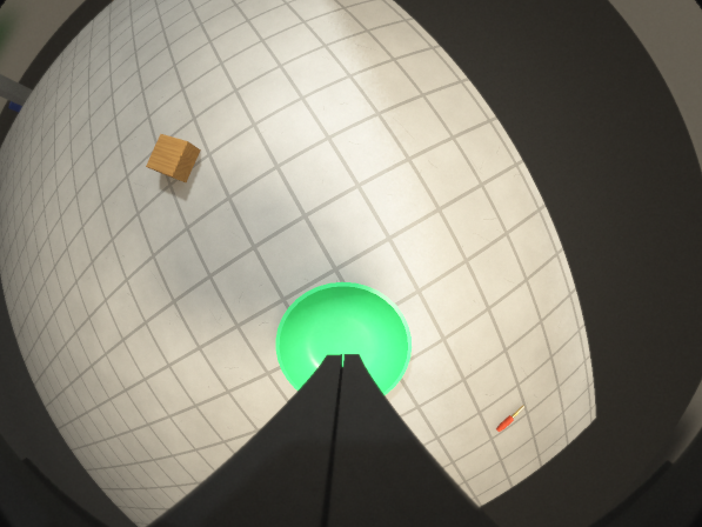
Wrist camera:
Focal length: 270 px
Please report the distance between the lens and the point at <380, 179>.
About 20.8 cm from the camera.
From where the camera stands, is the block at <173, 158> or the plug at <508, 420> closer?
The block is closer.
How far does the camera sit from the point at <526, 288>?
That's 21.4 cm.
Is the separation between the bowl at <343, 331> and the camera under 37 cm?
yes
